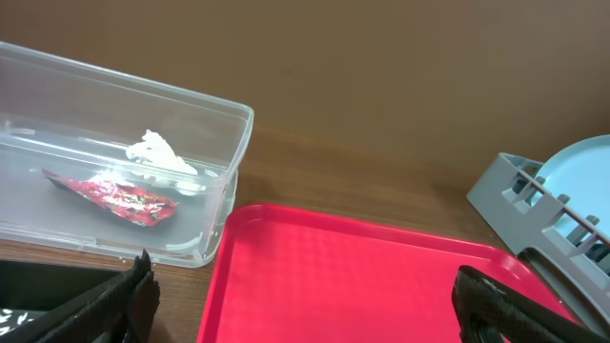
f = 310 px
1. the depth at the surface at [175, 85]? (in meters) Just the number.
0.559
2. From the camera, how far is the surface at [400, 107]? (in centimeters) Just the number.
61.4
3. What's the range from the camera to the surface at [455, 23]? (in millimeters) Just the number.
539
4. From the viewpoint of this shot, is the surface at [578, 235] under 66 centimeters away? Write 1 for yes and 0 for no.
1
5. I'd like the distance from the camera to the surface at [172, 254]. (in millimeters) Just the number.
290
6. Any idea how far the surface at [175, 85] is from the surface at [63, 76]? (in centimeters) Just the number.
20.4
